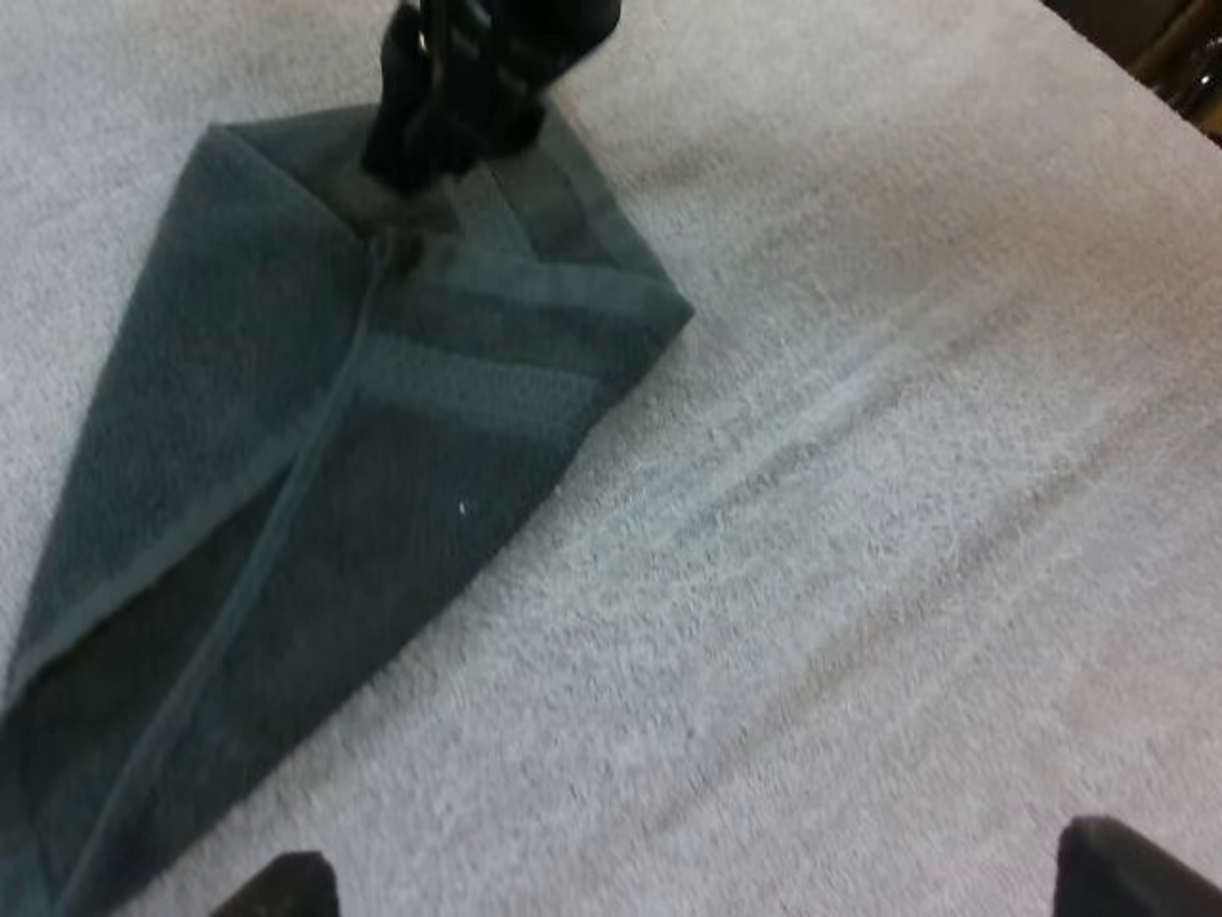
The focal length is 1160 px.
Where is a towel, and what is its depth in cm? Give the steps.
Pixel: (354, 377)
Edge pixels: (103, 374), (419, 628)
Span in pixels = sqrt((419 - 103)^2 + (628 - 374)^2) = 405 px
True span: about 12.8 cm
Distance from the camera = focal length * true span / span in pixels = 1160 * 12.8 / 405 = 36.7 cm
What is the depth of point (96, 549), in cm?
34.3
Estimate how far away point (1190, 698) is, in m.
0.408
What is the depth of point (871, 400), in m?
0.437
